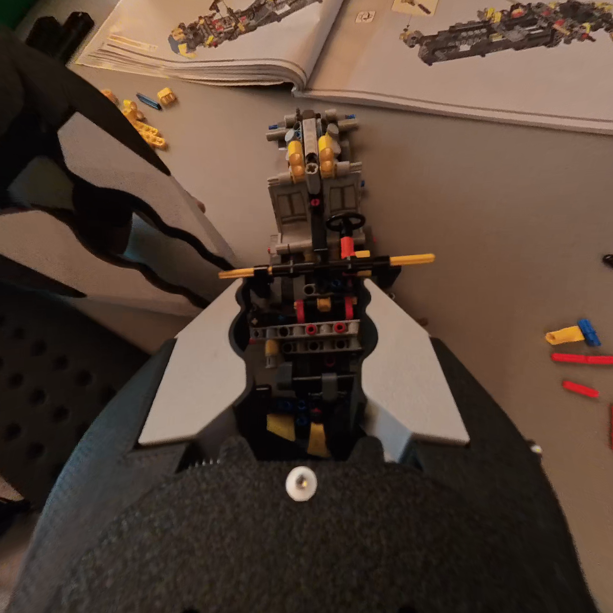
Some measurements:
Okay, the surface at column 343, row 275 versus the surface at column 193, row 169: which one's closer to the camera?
the surface at column 343, row 275
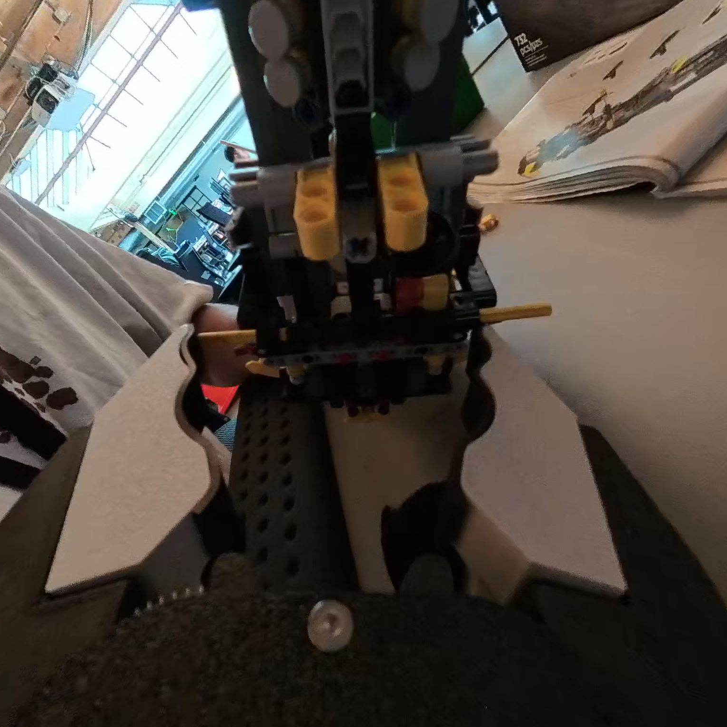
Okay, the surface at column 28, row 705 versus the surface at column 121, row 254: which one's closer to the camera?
the surface at column 28, row 705
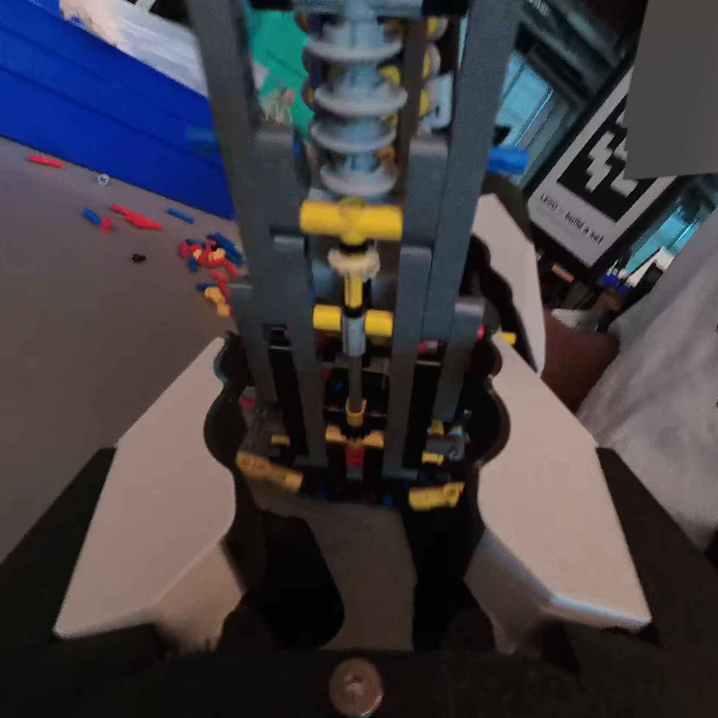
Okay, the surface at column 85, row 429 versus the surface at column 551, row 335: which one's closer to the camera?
the surface at column 85, row 429
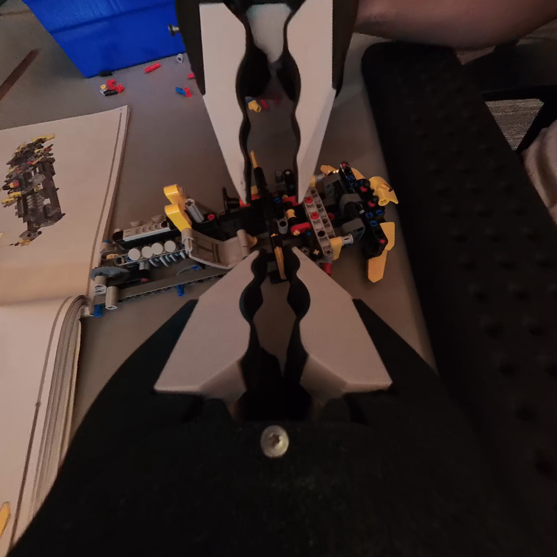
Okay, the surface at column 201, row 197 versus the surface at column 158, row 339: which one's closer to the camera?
the surface at column 158, row 339
